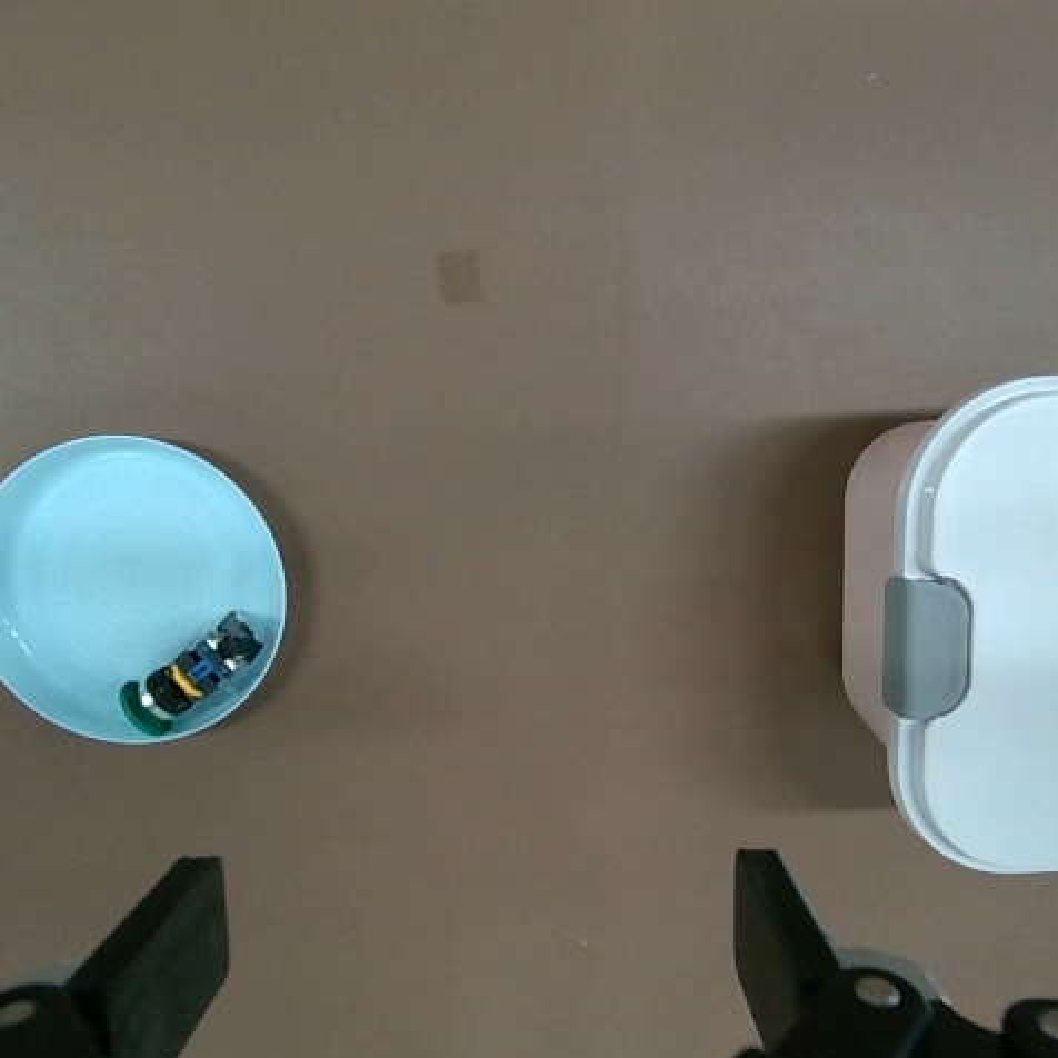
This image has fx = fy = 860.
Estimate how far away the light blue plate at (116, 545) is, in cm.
51.3
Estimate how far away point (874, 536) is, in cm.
44.2
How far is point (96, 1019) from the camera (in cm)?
10.9
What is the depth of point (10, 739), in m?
0.531
